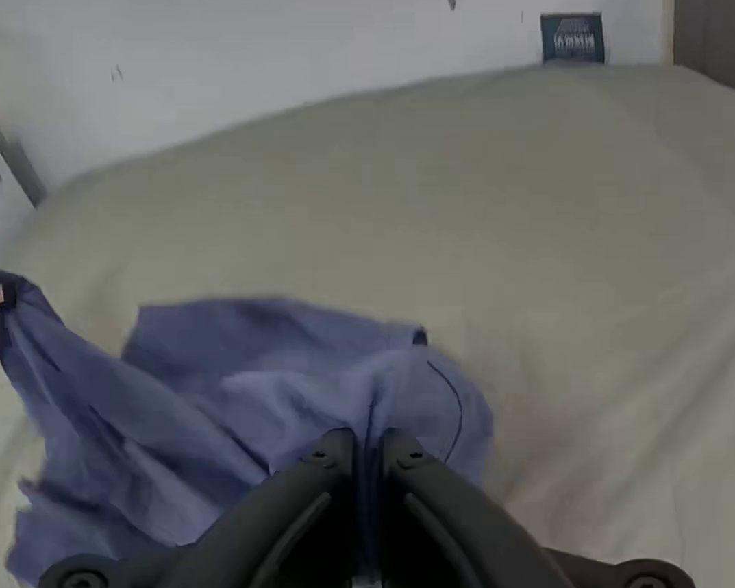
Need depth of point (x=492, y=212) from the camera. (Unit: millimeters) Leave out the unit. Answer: 423
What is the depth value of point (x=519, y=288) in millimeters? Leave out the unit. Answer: 340
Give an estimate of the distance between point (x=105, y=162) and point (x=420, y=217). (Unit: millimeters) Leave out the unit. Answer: 1238
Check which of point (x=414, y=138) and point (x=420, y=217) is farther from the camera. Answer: point (x=414, y=138)
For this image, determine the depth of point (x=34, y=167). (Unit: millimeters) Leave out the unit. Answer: 1130
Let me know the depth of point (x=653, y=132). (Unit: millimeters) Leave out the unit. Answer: 450
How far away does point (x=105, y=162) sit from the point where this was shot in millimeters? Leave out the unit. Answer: 1112
